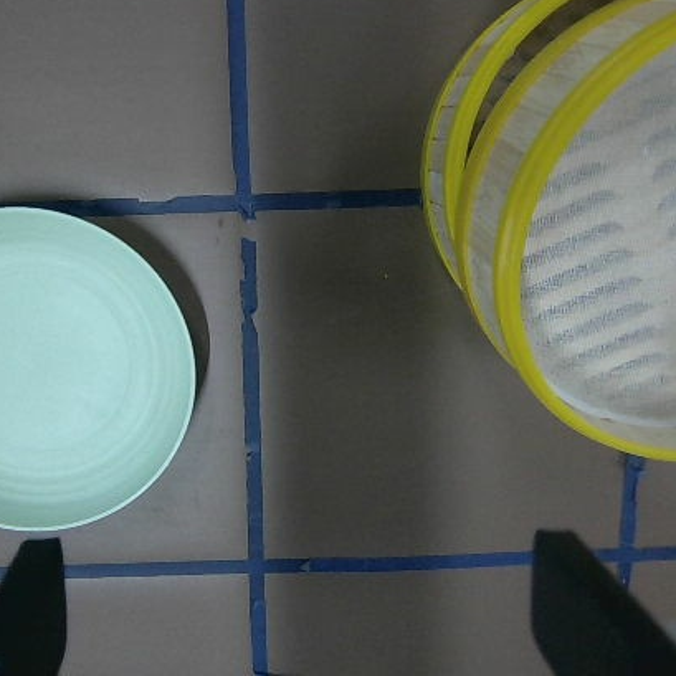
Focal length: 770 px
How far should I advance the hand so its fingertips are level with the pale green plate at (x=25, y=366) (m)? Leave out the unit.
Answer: 0.312
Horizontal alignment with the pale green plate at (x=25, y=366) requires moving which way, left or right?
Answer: left
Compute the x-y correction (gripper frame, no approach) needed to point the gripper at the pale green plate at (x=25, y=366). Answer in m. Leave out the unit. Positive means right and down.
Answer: -0.144, 0.030
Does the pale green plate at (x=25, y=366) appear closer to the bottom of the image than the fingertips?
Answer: no
